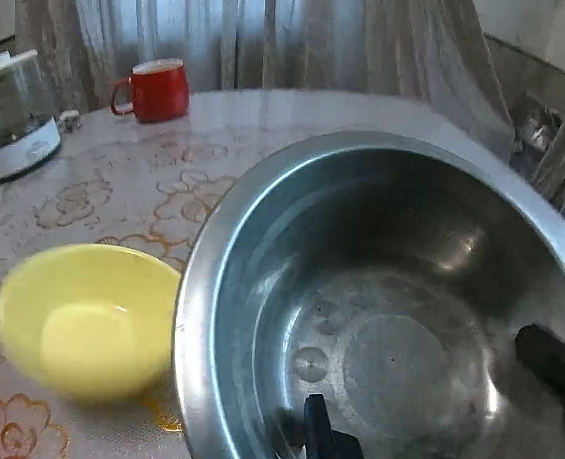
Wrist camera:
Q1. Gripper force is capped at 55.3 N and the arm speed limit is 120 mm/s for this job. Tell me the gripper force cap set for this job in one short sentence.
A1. The gripper force is capped at 55.3 N.

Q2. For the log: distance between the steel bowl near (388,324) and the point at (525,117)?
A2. 257.8 cm.

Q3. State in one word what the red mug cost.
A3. Unknown

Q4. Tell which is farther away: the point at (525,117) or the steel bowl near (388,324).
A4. The point at (525,117).

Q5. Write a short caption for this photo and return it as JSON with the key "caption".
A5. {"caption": "A metal bowl, a yellow bowl and a red mug on a table with a floral-patterned cover"}

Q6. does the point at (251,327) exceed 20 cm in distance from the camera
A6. No.

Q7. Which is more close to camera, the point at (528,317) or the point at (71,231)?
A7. The point at (528,317).

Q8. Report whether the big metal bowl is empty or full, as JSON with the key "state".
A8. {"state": "empty"}

